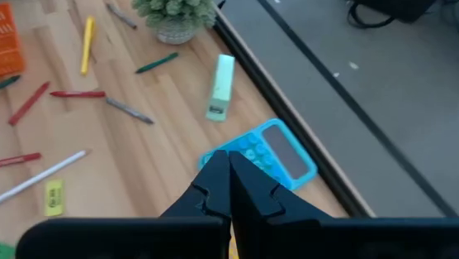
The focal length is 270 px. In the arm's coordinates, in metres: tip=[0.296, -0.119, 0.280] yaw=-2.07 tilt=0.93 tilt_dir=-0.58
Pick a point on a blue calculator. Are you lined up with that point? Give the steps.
Blue calculator: at (269, 146)
Spot straight below the gripper: (187, 246)
Offset right in the picture ≈ 0.122 m
Offset up in the picture ≈ 0.139 m
Picture right, in the arm's axes = (cos(yaw), sin(yaw)) = (cos(-2.07), sin(-2.07)) = (-0.479, -0.878)
Picture up, in the arm's axes = (-sin(yaw), cos(yaw)) = (0.878, -0.479)
Move = offset right · picture right + offset up · picture up = 0.122 · (-0.479, -0.878) + 0.139 · (0.878, -0.479) = (0.064, -0.174) m
Target = tip + move = (0.296, -0.119) + (0.064, -0.174) = (0.360, -0.293) m
Length of the move = √(0.064² + (-0.174)²) = 0.185 m
Lined up (within 0.02 m)? 0.185 ≥ 0.02, so no
